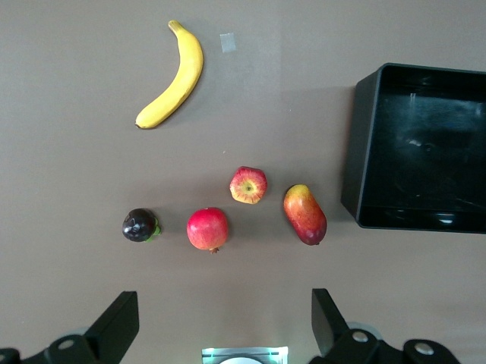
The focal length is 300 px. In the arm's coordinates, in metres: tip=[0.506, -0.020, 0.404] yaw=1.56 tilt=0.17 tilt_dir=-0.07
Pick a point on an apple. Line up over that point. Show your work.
Apple: at (248, 182)
Where the gripper would land: (241, 168)
Gap right in the picture ≈ 0.012 m
Gap up in the picture ≈ -0.022 m
Picture right, in the arm's axes = (cos(yaw), sin(yaw)) = (cos(1.56), sin(1.56)) = (0.011, 1.000)
Picture up, in the arm's axes = (-sin(yaw), cos(yaw)) = (-1.000, 0.011)
Move = gap right × picture right + gap up × picture up = 0.012 × (0.011, 1.000) + (-0.022) × (-1.000, 0.011) = (0.022, 0.012) m
Goal = tip + move = (0.506, -0.020) + (0.022, 0.012) = (0.528, -0.008) m
Distance to move = √(0.022² + 0.012²) = 0.025 m
Lined up before the move (within 0.02 m)? 0.025 ≥ 0.02, so no
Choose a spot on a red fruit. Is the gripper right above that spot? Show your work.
Red fruit: at (208, 223)
Where the gripper would land: (241, 168)
Gap right in the picture ≈ -0.060 m
Gap up in the picture ≈ -0.095 m
Picture right, in the arm's axes = (cos(yaw), sin(yaw)) = (cos(1.56), sin(1.56)) = (0.011, 1.000)
Picture up, in the arm's axes = (-sin(yaw), cos(yaw)) = (-1.000, 0.011)
Move = gap right × picture right + gap up × picture up = -0.060 × (0.011, 1.000) + (-0.095) × (-1.000, 0.011) = (0.094, -0.061) m
Goal = tip + move = (0.506, -0.020) + (0.094, -0.061) = (0.600, -0.081) m
Distance to move = √(0.094² + (-0.061)²) = 0.112 m
Lined up (within 0.02 m)? 0.112 ≥ 0.02, so no
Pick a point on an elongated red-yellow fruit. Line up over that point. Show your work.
Elongated red-yellow fruit: at (306, 216)
Where the gripper would land: (241, 168)
Gap right in the picture ≈ 0.116 m
Gap up in the picture ≈ -0.088 m
Picture right, in the arm's axes = (cos(yaw), sin(yaw)) = (cos(1.56), sin(1.56)) = (0.011, 1.000)
Picture up, in the arm's axes = (-sin(yaw), cos(yaw)) = (-1.000, 0.011)
Move = gap right × picture right + gap up × picture up = 0.116 × (0.011, 1.000) + (-0.088) × (-1.000, 0.011) = (0.089, 0.115) m
Goal = tip + move = (0.506, -0.020) + (0.089, 0.115) = (0.595, 0.095) m
Distance to move = √(0.089² + 0.115²) = 0.145 m
Lined up before the move (within 0.02 m)? 0.145 ≥ 0.02, so no
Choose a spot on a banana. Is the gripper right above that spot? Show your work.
Banana: at (164, 105)
Where the gripper would land: (241, 168)
Gap right in the picture ≈ -0.129 m
Gap up in the picture ≈ 0.110 m
Picture right, in the arm's axes = (cos(yaw), sin(yaw)) = (cos(1.56), sin(1.56)) = (0.011, 1.000)
Picture up, in the arm's axes = (-sin(yaw), cos(yaw)) = (-1.000, 0.011)
Move = gap right × picture right + gap up × picture up = -0.129 × (0.011, 1.000) + 0.110 × (-1.000, 0.011) = (-0.111, -0.128) m
Goal = tip + move = (0.506, -0.020) + (-0.111, -0.128) = (0.395, -0.148) m
Distance to move = √((-0.111)² + (-0.128)²) = 0.169 m
Lined up (within 0.02 m)? 0.169 ≥ 0.02, so no
